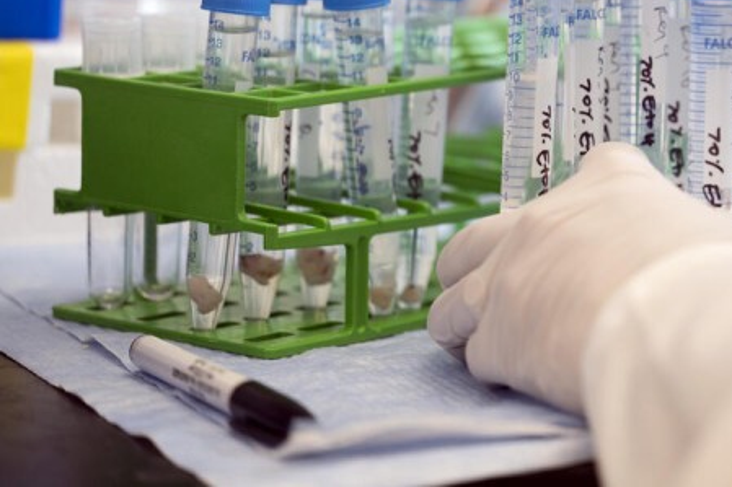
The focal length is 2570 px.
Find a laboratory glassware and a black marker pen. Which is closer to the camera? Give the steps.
Laboratory glassware: pixel (225, 78), depth ~ 84.5 cm
Black marker pen: pixel (220, 390), depth ~ 76.5 cm
Comparison: 76.5 < 84.5
Closer to the camera: black marker pen
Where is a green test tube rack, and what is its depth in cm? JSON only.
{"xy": [207, 184], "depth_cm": 83.4}
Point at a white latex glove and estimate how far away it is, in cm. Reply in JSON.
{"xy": [574, 271], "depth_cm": 75.5}
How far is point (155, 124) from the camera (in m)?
0.85
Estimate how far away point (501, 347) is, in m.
0.78
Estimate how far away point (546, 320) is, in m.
0.76
